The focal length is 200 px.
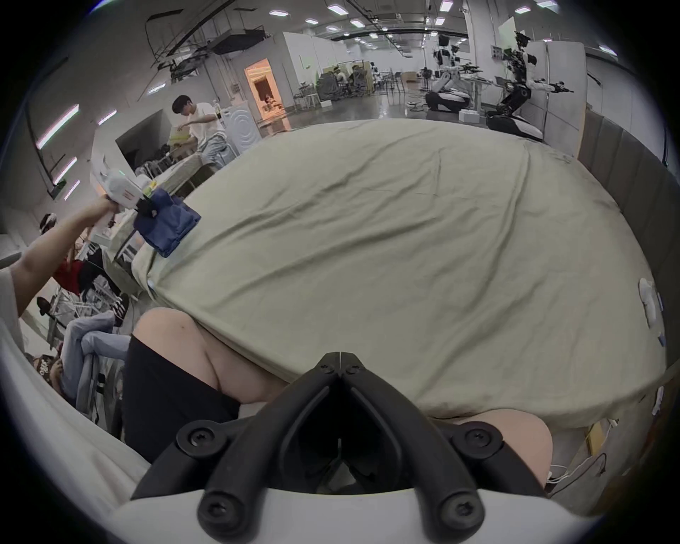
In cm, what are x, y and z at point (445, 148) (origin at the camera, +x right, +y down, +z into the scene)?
(33.4, -39.2, 50.6)

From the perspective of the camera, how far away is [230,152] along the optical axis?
206.1cm

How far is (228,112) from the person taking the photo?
1781 mm

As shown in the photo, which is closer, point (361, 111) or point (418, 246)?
point (418, 246)

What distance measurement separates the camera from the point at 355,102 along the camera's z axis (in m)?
4.309

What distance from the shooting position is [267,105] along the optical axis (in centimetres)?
551.1

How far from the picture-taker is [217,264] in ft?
1.196

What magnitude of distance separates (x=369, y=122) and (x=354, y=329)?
1012 mm

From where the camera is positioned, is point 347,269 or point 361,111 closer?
point 347,269

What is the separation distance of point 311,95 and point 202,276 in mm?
6868

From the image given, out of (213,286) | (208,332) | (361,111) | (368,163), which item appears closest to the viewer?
(208,332)

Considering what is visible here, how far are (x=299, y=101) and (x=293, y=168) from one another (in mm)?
6747

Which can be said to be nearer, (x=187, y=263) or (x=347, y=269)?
(x=347, y=269)

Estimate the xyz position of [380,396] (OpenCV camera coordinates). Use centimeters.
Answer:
(1.7, 5.1, 7.1)

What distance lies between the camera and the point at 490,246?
262mm

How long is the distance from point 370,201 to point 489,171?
14.16 inches

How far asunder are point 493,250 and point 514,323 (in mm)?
121

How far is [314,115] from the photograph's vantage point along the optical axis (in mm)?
3904

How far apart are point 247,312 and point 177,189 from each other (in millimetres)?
1722

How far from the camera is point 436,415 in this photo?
6.47 inches

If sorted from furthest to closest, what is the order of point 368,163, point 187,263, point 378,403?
point 368,163, point 187,263, point 378,403

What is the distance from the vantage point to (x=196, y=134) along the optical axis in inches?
59.09

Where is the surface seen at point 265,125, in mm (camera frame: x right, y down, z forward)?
(-2210, -4339, 4668)
